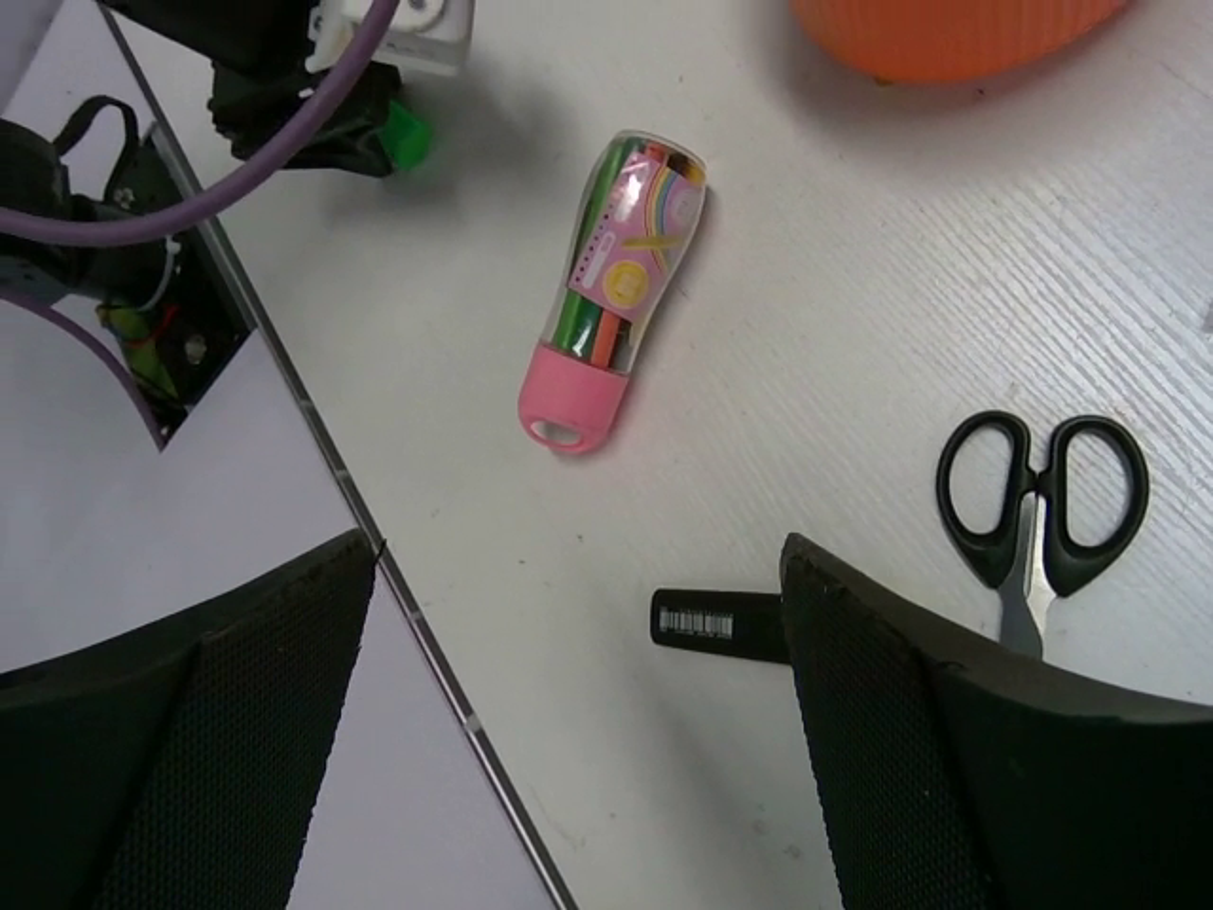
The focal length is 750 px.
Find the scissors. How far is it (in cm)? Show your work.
Position in the image: (1030, 558)
Edges: (974, 572), (1097, 418)
Size in the image = √((1097 - 974)² + (572 - 418)²) = 197 px
Actual size ≈ 6.6 cm
Depth = focal length × actual size / size in the image = 750 × 6.6 / 197 = 25.1 cm
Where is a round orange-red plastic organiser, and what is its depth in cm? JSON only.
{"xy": [895, 38], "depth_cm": 24.4}
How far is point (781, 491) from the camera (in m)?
0.30
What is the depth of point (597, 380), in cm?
31.3
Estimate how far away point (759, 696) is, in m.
0.30
